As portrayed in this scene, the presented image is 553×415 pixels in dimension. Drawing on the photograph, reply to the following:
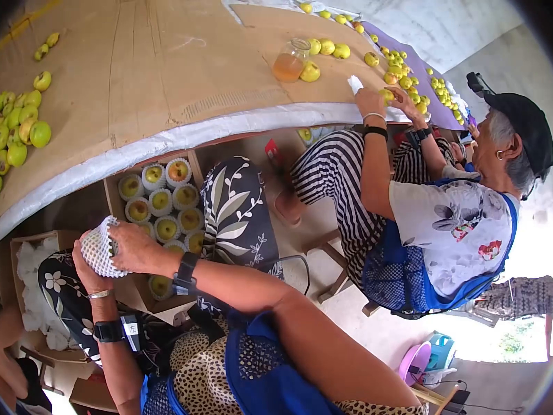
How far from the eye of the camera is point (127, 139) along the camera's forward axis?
1.018ft

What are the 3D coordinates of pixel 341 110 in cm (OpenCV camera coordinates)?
(18.5, -27.0, 53.1)

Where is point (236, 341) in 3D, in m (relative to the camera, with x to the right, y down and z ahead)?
(-0.050, 0.174, 0.233)

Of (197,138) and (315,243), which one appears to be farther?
(315,243)

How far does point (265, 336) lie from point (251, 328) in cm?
2.2

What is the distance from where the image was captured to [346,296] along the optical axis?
0.898 m

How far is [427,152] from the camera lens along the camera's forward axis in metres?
0.568

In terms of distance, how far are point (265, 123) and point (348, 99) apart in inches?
12.00

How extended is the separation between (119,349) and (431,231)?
0.599 metres

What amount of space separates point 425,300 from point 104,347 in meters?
0.675

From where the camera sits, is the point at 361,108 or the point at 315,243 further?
the point at 315,243

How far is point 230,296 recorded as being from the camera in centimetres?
29.3

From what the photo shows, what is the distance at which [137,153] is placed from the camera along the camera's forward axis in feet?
1.073

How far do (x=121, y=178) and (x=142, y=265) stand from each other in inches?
16.14

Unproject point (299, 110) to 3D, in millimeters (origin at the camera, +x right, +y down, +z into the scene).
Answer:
(57, -229, 465)

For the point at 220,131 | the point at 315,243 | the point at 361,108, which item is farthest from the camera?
the point at 315,243

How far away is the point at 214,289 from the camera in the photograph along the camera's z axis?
29.4cm

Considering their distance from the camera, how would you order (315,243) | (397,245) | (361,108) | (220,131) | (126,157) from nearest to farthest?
(126,157) < (220,131) < (397,245) < (361,108) < (315,243)

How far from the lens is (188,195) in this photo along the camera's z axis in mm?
572

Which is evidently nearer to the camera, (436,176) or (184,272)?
(184,272)

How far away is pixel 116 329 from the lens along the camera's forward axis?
224 mm

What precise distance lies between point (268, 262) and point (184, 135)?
0.924ft

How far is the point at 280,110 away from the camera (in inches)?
17.45
